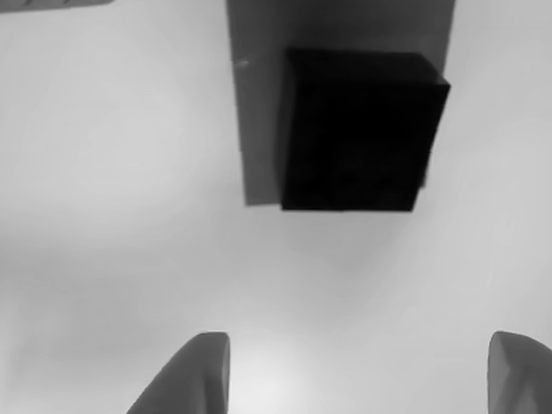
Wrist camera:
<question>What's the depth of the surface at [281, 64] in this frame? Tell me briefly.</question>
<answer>In camera coordinates, the surface at [281, 64] has a depth of 11 centimetres.</answer>
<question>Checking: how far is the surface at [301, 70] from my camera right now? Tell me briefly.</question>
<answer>The surface at [301, 70] has a depth from the camera of 10 centimetres.</answer>
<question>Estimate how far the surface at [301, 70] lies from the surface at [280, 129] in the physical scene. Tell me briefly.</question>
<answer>The estimated distance from the surface at [301, 70] to the surface at [280, 129] is 2 centimetres.</answer>
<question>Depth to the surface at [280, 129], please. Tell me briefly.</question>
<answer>In this image, the depth of the surface at [280, 129] is roughly 12 centimetres.</answer>
